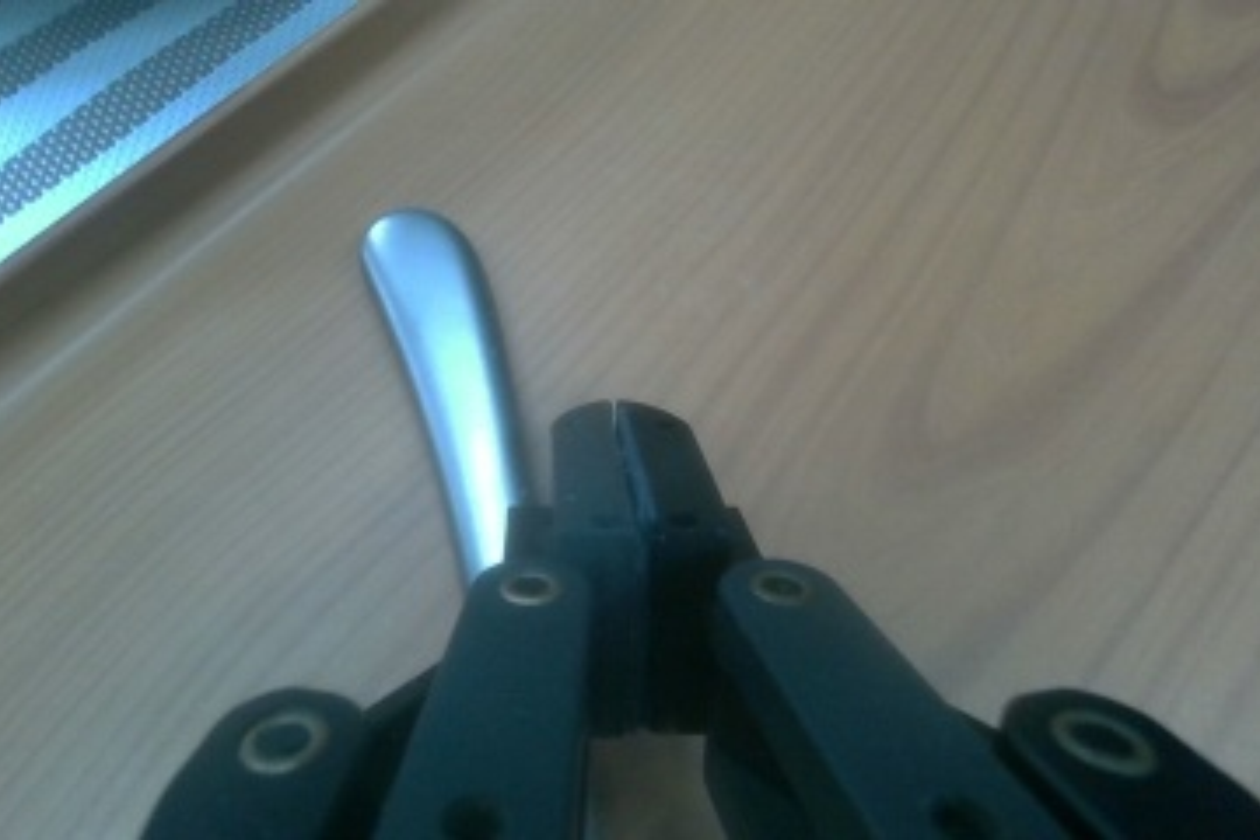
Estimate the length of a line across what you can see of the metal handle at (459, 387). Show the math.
Actual size ≈ 1.4 cm
Edges: (417, 401), (504, 374)
Size in the image = sqrt((504 - 417)^2 + (401 - 374)^2) = 91 px
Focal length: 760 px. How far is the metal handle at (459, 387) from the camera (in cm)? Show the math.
Distance = focal length * actual size / size in the image = 760 * 1.4 / 91 = 11.7 cm
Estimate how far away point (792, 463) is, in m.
0.12
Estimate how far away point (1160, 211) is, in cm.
14.3
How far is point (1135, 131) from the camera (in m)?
0.15
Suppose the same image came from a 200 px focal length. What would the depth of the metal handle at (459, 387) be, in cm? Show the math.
Distance = focal length * actual size / size in the image = 200 * 1.4 / 91 = 3.1 cm
